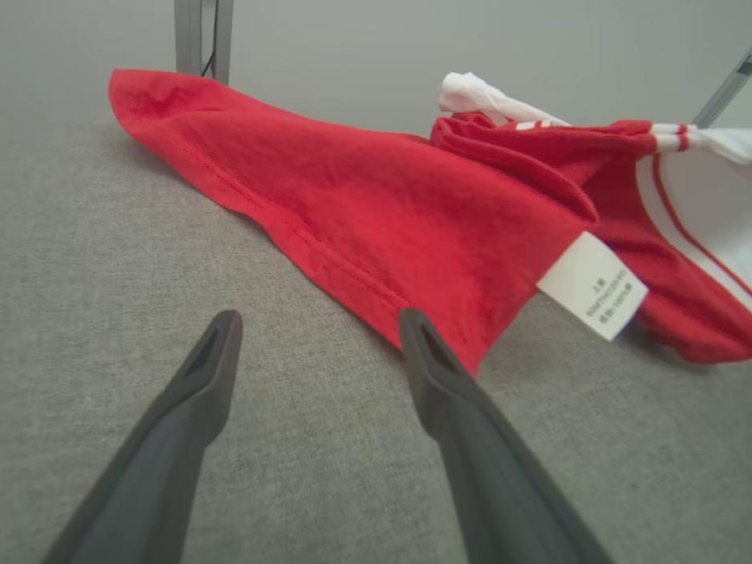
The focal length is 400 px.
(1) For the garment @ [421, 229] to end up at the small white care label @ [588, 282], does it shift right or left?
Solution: Right
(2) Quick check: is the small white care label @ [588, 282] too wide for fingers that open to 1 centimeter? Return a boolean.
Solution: True
